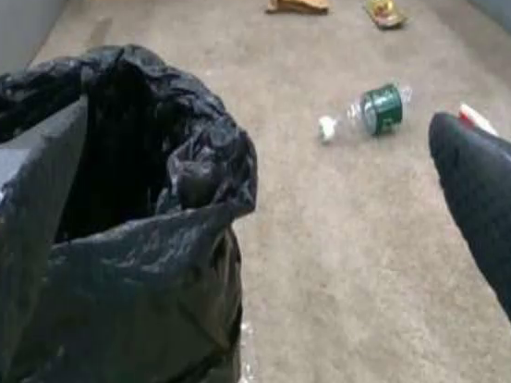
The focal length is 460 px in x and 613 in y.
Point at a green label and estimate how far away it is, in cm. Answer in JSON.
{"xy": [382, 105], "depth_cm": 82.9}
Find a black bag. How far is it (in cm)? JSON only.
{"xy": [132, 331], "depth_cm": 27.2}
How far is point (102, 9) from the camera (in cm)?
145.5
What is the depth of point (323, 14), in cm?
132.8
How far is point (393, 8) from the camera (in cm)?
130.2
